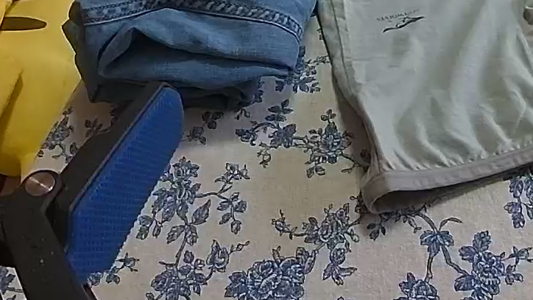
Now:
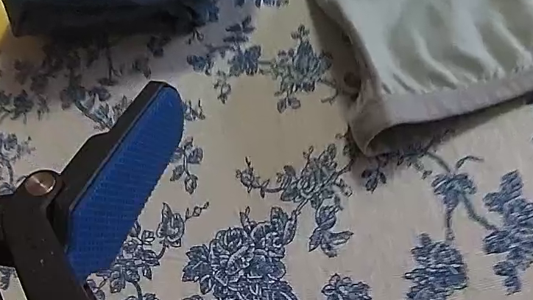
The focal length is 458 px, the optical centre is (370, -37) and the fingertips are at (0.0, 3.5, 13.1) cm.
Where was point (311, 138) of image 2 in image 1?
[331, 198]
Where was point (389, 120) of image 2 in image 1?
[388, 188]
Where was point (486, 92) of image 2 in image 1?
[470, 170]
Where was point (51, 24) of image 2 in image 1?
[124, 96]
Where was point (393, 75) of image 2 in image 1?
[396, 155]
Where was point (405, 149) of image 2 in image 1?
[402, 210]
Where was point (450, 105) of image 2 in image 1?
[439, 179]
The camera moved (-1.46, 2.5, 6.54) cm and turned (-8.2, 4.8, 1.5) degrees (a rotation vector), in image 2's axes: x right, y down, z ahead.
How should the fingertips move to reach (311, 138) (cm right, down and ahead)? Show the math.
Same point in image 1: (331, 198)
Lens distortion: too large to triangulate
Depth by eye ≈ 20.4 cm
Right of the camera ≈ -2.8 cm
Down from the camera ≈ 8.2 cm
Offset = (right, down, depth) - fingertips = (-2.8, 8.2, 20.4) - (0.0, 3.5, 13.1) = (-2.8, 4.7, 7.3) cm
Would the fingertips close on that exact spot? no
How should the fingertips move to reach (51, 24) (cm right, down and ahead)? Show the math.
Same point in image 1: (124, 96)
Lens distortion: too large to triangulate
Depth by eye ≈ 22.3 cm
Right of the camera ≈ -19.1 cm
Down from the camera ≈ 3.6 cm
Offset = (right, down, depth) - fingertips = (-19.1, 3.6, 22.3) - (0.0, 3.5, 13.1) = (-19.1, 0.1, 9.2) cm
Would the fingertips close on that exact spot? no
